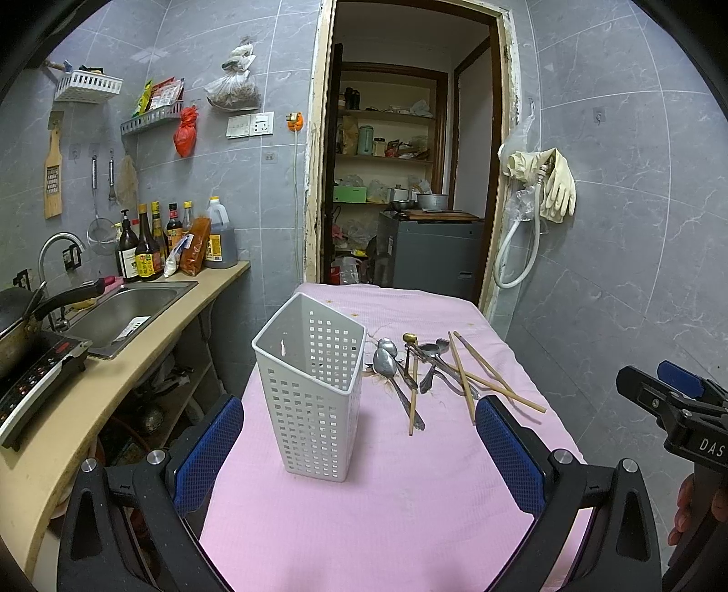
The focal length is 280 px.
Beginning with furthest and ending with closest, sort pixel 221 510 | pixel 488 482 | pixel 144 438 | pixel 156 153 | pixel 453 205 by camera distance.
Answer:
pixel 453 205, pixel 156 153, pixel 144 438, pixel 488 482, pixel 221 510

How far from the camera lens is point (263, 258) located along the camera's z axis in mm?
959

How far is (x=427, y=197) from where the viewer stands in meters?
1.50

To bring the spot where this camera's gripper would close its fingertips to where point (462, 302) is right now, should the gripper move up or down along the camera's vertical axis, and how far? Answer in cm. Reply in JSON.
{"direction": "up", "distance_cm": 7.6}

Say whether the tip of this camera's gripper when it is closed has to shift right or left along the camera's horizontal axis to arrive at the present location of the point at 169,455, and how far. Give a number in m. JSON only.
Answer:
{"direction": "left", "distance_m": 0.057}

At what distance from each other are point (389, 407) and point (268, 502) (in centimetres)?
21.0

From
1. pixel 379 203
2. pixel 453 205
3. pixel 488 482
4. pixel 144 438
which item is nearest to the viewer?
pixel 488 482

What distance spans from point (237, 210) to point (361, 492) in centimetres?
94.3

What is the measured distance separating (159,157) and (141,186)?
145mm

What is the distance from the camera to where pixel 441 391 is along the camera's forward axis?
1.344ft

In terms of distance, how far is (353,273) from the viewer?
1894 millimetres

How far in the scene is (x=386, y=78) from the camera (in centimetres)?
159.8

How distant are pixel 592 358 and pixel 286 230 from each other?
106.4 cm

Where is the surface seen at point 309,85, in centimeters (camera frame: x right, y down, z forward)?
(-17.0, -78.2, 69.1)

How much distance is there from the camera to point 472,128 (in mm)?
1379

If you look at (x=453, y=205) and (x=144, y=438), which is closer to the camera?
(x=144, y=438)

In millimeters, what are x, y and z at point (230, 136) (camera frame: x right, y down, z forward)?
(-446, -626, 744)

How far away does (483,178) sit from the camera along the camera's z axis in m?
1.34

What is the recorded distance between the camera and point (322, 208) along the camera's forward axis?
100.4 centimetres

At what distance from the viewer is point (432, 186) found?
196.1 centimetres

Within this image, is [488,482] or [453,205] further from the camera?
[453,205]

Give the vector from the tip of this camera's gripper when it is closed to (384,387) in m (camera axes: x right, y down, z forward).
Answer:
(0.038, 0.071, 0.287)

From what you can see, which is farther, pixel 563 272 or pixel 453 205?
pixel 453 205

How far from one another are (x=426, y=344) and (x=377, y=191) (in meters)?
1.86

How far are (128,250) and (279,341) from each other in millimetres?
875

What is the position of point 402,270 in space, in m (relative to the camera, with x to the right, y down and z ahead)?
(0.210, -0.230, 1.354)

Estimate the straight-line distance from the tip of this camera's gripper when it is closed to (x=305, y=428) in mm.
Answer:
123
